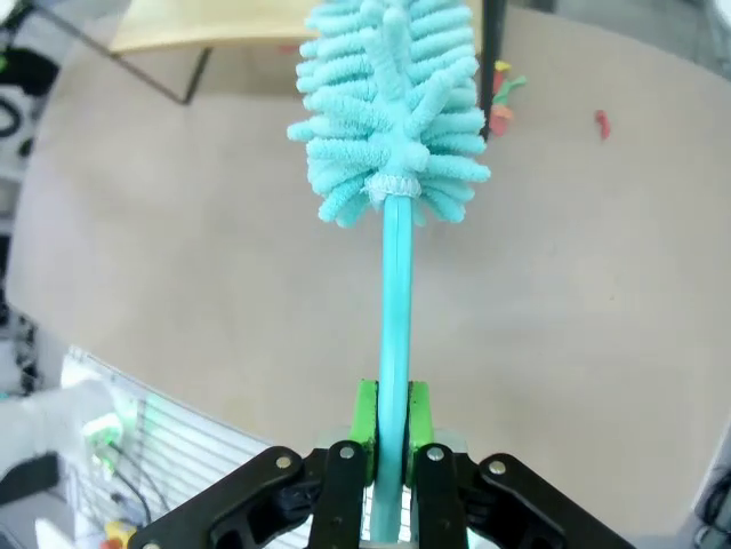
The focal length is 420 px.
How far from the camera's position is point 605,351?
1.175 feet

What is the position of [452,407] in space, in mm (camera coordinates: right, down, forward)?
(100, 125, 411)

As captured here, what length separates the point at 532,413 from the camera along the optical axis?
0.382 metres

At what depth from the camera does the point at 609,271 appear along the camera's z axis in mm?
359

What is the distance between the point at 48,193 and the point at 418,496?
90.2 centimetres

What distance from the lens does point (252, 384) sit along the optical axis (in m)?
0.494

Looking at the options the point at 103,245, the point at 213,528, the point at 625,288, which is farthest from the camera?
the point at 103,245

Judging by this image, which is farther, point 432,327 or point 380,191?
point 432,327

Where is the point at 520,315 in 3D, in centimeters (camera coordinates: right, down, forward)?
(16.1, 2.8, 39.0)

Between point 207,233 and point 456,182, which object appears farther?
point 207,233

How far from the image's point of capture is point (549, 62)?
0.376m

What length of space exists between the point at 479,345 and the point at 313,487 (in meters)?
0.331

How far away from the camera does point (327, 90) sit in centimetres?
14.2

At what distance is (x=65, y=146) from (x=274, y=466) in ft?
2.809

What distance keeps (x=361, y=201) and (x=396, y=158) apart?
0.024 m

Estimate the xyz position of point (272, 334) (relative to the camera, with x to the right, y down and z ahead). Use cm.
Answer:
(-9.9, 5.7, 48.5)

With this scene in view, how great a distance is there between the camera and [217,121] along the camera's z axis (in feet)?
1.713

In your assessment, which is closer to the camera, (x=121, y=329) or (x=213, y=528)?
(x=213, y=528)

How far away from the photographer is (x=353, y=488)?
0.310 ft

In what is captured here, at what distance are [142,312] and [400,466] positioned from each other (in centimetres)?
54.8

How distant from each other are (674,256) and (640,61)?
0.220m

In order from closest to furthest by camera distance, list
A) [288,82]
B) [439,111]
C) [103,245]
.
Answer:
[439,111], [288,82], [103,245]

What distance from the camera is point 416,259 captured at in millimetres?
427
